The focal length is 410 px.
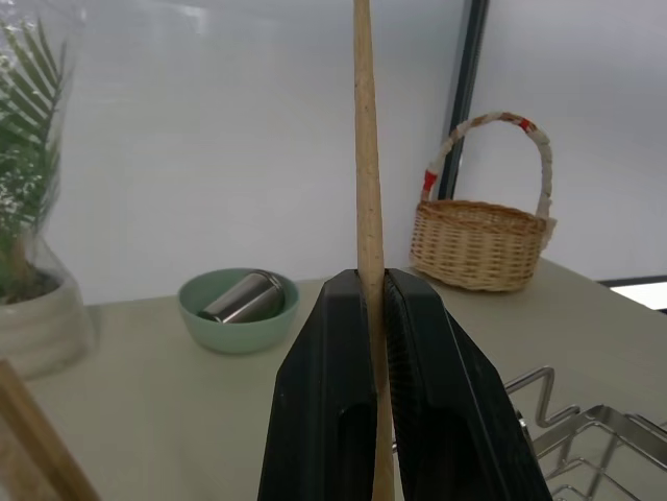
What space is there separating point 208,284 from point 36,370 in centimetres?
18.2

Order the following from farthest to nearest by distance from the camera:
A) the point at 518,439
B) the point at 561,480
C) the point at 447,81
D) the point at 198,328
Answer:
the point at 447,81
the point at 198,328
the point at 561,480
the point at 518,439

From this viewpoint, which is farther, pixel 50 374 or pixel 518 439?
pixel 50 374

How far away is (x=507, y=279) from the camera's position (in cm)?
58.6

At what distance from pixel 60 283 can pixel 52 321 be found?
44 millimetres

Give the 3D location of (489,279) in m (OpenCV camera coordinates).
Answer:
(0.222, 0.039, 0.581)

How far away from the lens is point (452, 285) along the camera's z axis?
0.624m

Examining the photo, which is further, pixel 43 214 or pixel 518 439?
pixel 43 214

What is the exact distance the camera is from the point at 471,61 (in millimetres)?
825

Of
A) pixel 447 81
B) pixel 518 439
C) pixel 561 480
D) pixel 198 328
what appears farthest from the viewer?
pixel 447 81

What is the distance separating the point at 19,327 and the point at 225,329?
184 millimetres

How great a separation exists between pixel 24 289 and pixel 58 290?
0.029 meters

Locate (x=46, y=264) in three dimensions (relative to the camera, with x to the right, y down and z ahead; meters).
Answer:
(-0.285, 0.013, 0.410)

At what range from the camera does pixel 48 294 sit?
1.303ft

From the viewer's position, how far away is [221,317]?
0.431 meters

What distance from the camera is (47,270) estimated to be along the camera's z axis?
41.0cm

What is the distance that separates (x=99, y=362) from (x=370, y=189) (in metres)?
0.417

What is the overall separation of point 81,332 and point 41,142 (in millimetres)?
188

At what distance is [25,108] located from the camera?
36.9cm

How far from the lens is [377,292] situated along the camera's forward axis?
0.297 ft

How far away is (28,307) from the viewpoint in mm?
378

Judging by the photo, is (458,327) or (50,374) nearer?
(458,327)

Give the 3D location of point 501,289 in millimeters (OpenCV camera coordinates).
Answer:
(243, 54, 587)
